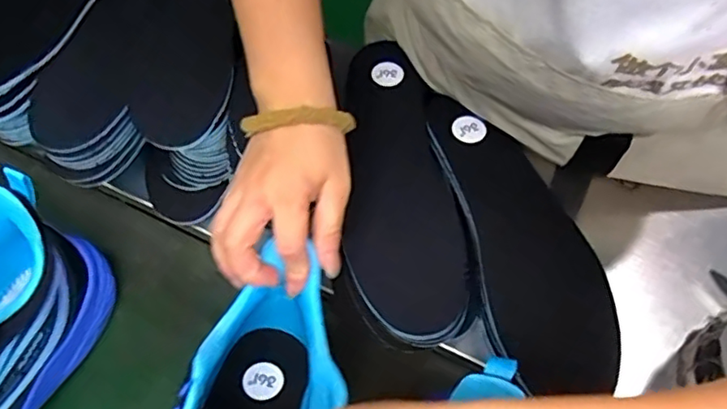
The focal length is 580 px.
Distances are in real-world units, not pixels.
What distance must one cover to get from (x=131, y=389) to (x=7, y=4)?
39.9 cm

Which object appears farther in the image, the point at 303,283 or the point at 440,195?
the point at 440,195

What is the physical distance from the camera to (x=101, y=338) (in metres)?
0.445

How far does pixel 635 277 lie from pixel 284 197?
36.3cm

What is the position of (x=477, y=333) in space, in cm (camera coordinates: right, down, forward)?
(8.6, 9.7, 43.7)

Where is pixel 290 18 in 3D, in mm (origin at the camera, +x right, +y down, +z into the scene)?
(-44, -113, 353)

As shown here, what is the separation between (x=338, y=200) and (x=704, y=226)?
13.92 inches

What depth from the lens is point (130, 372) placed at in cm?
44.9

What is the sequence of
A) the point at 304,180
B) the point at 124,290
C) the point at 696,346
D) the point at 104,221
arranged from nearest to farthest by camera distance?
1. the point at 304,180
2. the point at 696,346
3. the point at 124,290
4. the point at 104,221

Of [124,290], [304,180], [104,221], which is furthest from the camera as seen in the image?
[104,221]

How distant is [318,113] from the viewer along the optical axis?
35.2 centimetres

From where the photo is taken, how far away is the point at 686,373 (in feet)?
1.316

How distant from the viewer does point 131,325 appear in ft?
1.504

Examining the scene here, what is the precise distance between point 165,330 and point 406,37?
1.012 feet

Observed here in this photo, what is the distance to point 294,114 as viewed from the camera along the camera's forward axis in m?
0.349

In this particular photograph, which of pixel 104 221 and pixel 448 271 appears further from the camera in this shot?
pixel 104 221

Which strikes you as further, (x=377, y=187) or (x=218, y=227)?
(x=377, y=187)

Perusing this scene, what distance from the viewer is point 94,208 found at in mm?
545

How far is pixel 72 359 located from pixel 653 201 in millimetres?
469

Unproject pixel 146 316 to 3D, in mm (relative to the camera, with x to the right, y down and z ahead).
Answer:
(-174, 89, 466)

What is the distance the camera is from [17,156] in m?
0.520

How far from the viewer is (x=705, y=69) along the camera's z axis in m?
0.238

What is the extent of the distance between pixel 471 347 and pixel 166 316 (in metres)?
0.243
